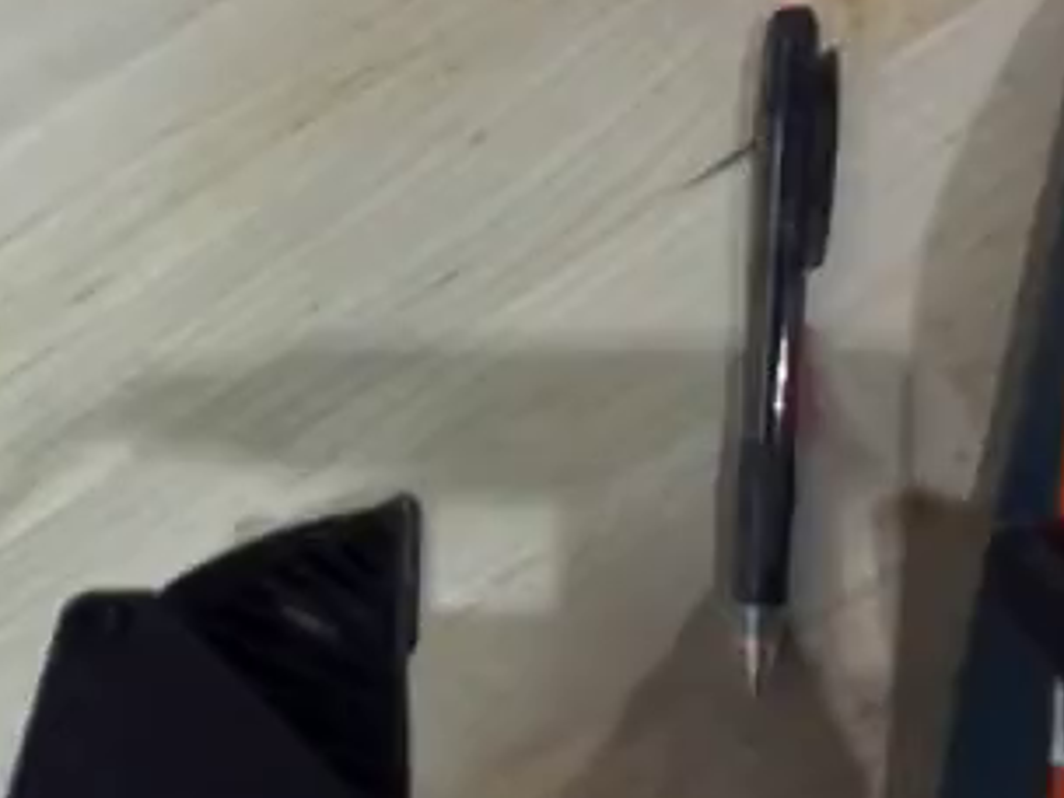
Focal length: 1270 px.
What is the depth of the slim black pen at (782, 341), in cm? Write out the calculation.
Physical size ≈ 14.3 cm
Edges: (761, 681), (804, 7)
Apparent size = √((804 − 761)² + (681 − 7)²) = 675 px
Depth = focal length × physical size / apparent size = 1270 × 14.3 / 675 = 26.9 cm
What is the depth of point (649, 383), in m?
0.274
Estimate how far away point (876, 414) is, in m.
0.272
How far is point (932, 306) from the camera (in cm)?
27.4
